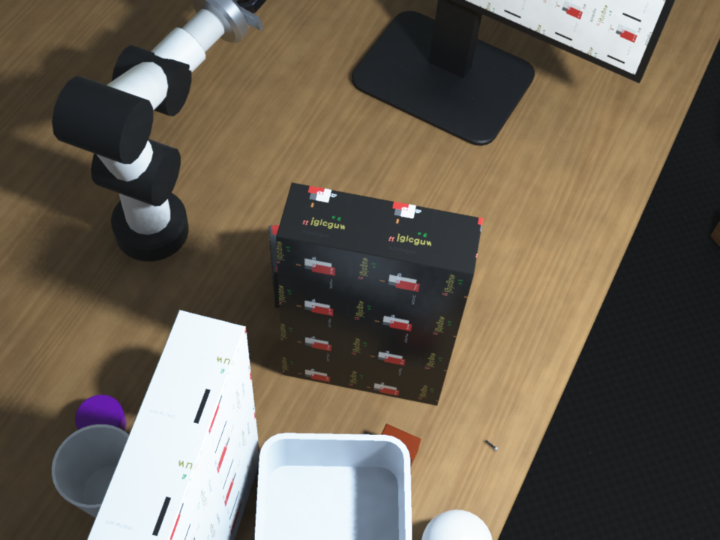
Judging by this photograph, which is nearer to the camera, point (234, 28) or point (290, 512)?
point (290, 512)

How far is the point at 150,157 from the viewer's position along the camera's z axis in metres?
1.102

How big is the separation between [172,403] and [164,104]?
545mm

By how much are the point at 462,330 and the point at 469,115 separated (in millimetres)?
324

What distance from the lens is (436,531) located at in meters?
1.013

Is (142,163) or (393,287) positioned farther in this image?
(142,163)

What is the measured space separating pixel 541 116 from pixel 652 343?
102.9 cm

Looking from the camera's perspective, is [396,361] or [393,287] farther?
[396,361]

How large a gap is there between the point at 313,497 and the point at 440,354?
0.695 ft

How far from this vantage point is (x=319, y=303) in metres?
1.000

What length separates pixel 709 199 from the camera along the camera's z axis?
96.94 inches

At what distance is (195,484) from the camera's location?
79.2 centimetres

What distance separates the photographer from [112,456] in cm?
107.8

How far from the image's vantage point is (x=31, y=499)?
1.076 meters

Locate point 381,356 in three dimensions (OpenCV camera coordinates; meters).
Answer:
(0.023, 0.092, 1.074)

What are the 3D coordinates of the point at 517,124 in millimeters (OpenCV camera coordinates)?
(215, -197, 1371)

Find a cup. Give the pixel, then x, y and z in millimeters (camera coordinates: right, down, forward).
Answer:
(88, 465), at (-290, 208, 1075)

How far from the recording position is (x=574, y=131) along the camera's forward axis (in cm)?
137.0
